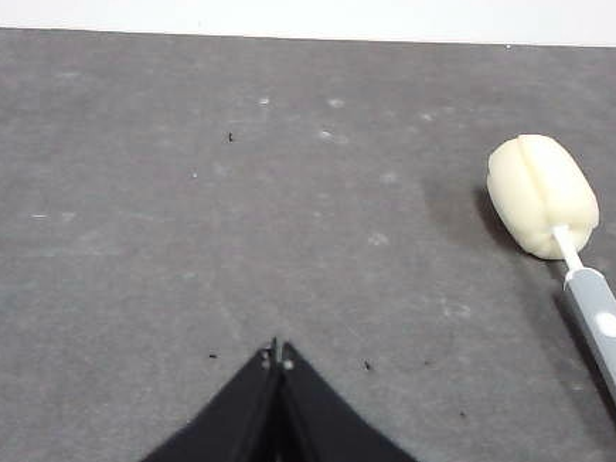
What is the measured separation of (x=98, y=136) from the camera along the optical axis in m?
0.48

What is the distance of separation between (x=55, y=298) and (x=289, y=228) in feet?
0.46

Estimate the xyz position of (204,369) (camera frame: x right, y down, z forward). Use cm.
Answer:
(-4.7, 6.3, 28.8)

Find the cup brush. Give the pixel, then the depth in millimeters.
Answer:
[585, 306], 318 millimeters

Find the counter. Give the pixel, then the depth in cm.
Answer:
(98,250), 36.0 cm

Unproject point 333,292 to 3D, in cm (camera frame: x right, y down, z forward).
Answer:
(1.4, 3.3, 34.2)

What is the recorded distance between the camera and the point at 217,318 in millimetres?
318

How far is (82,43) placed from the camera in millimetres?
671

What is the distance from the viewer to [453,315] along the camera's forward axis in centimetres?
33.5

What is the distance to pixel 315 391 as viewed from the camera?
107mm

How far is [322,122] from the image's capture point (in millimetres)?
536

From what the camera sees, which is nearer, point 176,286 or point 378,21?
point 176,286

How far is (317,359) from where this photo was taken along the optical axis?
0.982ft

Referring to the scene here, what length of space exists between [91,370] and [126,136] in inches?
9.78

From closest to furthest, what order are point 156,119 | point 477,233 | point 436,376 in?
point 436,376, point 477,233, point 156,119

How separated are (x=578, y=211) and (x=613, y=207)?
0.10 meters

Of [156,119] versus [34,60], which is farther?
[34,60]

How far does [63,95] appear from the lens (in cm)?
54.8

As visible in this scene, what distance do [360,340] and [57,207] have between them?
0.691ft
